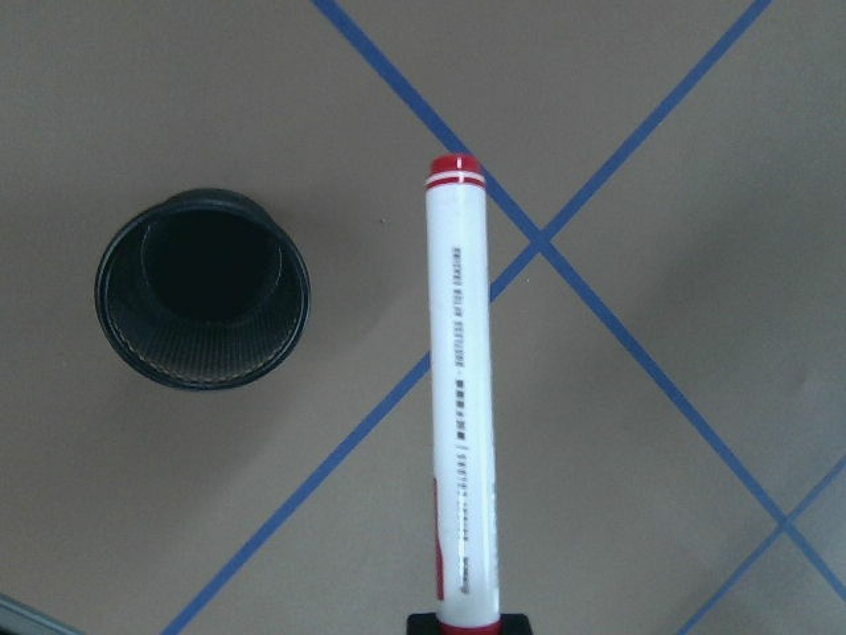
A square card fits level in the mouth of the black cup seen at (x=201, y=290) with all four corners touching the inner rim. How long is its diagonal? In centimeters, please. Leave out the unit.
8.4
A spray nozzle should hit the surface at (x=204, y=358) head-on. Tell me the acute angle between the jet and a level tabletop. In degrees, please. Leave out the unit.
0
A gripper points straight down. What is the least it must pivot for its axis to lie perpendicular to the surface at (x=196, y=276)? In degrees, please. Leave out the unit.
3
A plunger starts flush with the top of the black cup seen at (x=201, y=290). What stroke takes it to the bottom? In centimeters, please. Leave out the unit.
9.8
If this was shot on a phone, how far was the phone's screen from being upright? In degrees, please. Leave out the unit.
66
